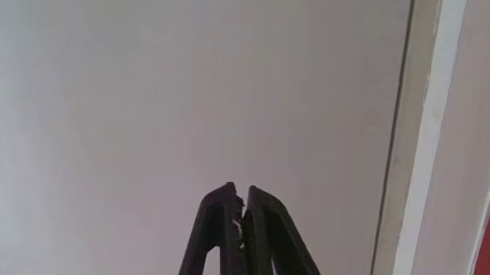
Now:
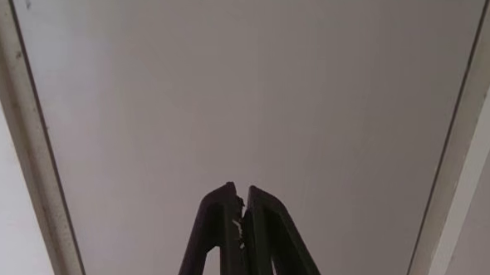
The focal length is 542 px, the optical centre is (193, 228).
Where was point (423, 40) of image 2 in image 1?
[337, 206]
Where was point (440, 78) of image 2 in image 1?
[356, 233]
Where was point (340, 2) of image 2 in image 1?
[262, 183]
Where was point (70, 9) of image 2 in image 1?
[22, 205]
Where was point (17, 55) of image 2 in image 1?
out of view
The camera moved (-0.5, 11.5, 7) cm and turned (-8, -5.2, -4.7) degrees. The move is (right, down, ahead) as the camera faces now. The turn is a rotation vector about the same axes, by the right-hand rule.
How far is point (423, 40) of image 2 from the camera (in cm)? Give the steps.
In image 1: (337, 206)
Lens distortion: small
Without the rotation = (337, 206) rotated by (8, 5.2, 4.7) degrees = (398, 142)
Disparity in y = 142 - 40 = 102 px
Pixels from centre = 142 - 228 = -86 px
Depth = (focal length × move down - pixels from centre × move ahead) / disparity = (542 × 11.5 - (-86) × 7) / 102 = (6233 - (-602)) / 102 = 6835 / 102 = 67.0 cm
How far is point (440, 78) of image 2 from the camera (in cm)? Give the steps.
In image 1: (356, 233)
Lens distortion: small
Without the rotation = (356, 233) rotated by (8, 5.2, 4.7) degrees = (415, 172)
Disparity in y = 172 - 78 = 94 px
Pixels from centre = 172 - 228 = -56 px
Depth = (focal length × move down - pixels from centre × move ahead) / disparity = (542 × 11.5 - (-56) × 7) / 94 = (6233 - (-392)) / 94 = 6625 / 94 = 70.5 cm
